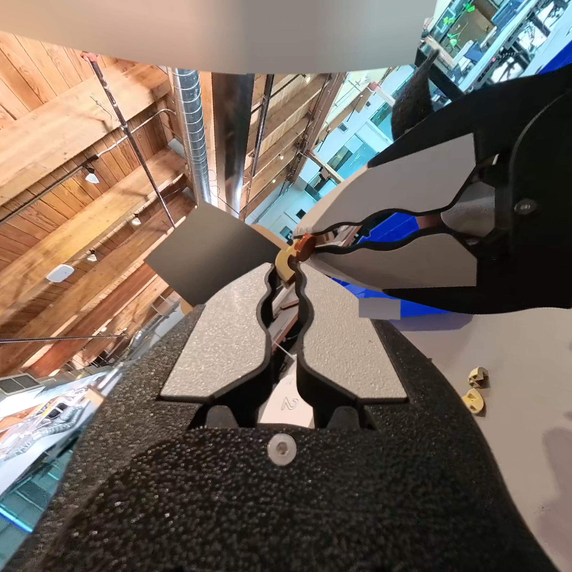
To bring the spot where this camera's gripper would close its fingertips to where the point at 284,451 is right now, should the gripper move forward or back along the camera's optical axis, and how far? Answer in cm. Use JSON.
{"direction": "back", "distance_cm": 9.1}

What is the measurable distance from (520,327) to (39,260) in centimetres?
413.7

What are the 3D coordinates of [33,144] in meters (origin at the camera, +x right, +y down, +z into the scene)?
(-2.062, -1.156, 1.962)

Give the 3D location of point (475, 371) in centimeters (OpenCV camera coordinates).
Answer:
(17.5, 7.8, 22.1)

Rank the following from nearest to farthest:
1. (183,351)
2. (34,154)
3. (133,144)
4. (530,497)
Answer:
(183,351) < (530,497) < (34,154) < (133,144)

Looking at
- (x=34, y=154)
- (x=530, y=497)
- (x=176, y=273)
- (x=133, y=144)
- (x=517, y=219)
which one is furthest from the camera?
(x=133, y=144)

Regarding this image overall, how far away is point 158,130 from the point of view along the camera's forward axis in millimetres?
3211

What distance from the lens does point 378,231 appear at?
0.552 meters

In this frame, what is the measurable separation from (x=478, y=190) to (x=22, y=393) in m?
5.009

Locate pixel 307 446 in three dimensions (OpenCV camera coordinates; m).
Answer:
(0.005, 0.033, 0.049)

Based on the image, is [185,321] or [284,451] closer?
[284,451]

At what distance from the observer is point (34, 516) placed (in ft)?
14.887

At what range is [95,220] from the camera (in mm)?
3088

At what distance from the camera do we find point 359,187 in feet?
0.386

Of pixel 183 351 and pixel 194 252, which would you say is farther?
pixel 194 252

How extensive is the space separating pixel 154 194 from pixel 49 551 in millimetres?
4086

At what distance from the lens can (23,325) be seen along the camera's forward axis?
144.22 inches

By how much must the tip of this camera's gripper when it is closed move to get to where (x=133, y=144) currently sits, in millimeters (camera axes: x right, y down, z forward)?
(-1506, -1379, 2221)

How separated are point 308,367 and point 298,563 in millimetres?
39

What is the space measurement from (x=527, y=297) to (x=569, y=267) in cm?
1.7

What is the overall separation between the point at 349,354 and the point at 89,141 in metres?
3.034

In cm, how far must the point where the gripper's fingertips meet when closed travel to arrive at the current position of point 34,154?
292.3

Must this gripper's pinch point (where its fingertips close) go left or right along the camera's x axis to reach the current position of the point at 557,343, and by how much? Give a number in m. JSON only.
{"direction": "right", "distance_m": 0.223}

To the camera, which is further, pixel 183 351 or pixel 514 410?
pixel 514 410

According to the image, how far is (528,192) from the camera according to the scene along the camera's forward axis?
0.091 metres

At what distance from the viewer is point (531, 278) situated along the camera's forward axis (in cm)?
10.0

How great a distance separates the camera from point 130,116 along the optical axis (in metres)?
2.298
